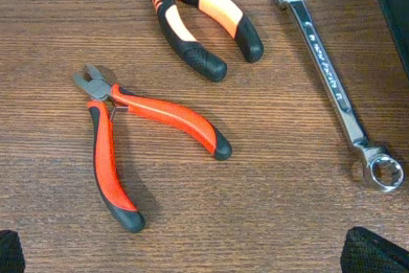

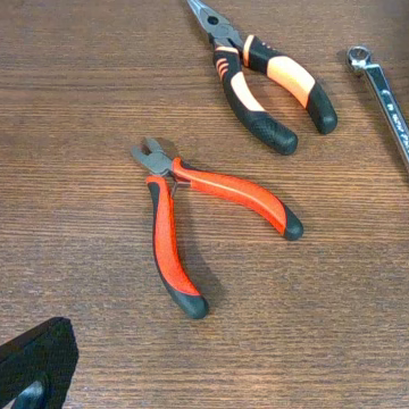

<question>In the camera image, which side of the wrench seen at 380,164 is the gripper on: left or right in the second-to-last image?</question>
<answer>left</answer>
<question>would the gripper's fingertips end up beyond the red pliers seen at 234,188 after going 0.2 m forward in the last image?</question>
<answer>yep</answer>
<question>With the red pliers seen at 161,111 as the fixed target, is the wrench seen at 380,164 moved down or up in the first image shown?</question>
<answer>up</answer>
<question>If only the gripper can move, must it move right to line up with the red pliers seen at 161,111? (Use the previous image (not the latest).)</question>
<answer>nope</answer>
